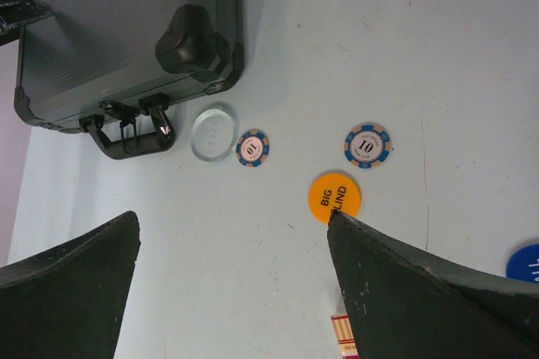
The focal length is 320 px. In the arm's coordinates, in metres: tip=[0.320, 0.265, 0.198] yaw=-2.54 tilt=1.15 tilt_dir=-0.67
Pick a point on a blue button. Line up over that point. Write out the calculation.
Blue button: at (528, 265)
Going straight down, the gripper lands at: (340, 227)
Gap right in the image ≈ 0.129 m
Gap up in the image ≈ -0.029 m
Image right, in the arm's axes = (cos(yaw), sin(yaw)) = (cos(-2.54), sin(-2.54)) = (-0.824, -0.566)
Image up, in the arm's axes = (-sin(yaw), cos(yaw)) = (0.566, -0.824)
Move = gap right * image right + gap up * image up = 0.129 * (-0.824, -0.566) + (-0.029) * (0.566, -0.824) = (-0.123, -0.049) m
New position = tip + move = (0.320, 0.265) + (-0.123, -0.049) = (0.197, 0.216) m
Length of the move = sqrt((-0.123)^2 + (-0.049)^2) = 0.132 m
Lined up before the move (within 0.02 m)? 0.132 >= 0.02, so no
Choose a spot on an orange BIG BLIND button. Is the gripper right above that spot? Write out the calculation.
Orange BIG BLIND button: at (333, 194)
Going straight down, the gripper lands at: (340, 227)
Gap right in the image ≈ -0.004 m
Gap up in the image ≈ 0.031 m
Image right, in the arm's axes = (cos(yaw), sin(yaw)) = (cos(-2.54), sin(-2.54)) = (-0.824, -0.566)
Image up, in the arm's axes = (-sin(yaw), cos(yaw)) = (0.566, -0.824)
Move = gap right * image right + gap up * image up = -0.004 * (-0.824, -0.566) + 0.031 * (0.566, -0.824) = (0.021, -0.023) m
New position = tip + move = (0.320, 0.265) + (0.021, -0.023) = (0.341, 0.242) m
Length of the move = sqrt(0.021^2 + (-0.023)^2) = 0.031 m
Lined up (within 0.02 m)? 0.031 >= 0.02, so no
